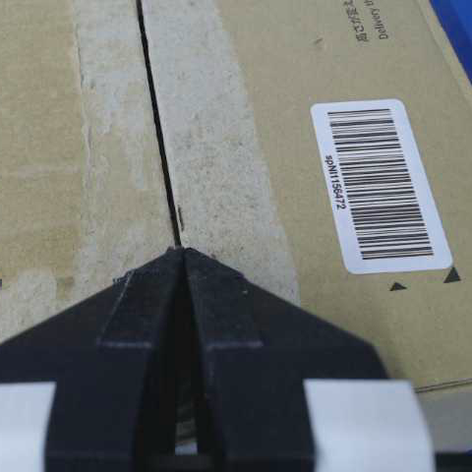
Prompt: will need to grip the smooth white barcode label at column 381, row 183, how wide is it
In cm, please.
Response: 2.9 centimeters

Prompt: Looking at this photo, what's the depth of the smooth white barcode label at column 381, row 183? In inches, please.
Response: 7.1 inches

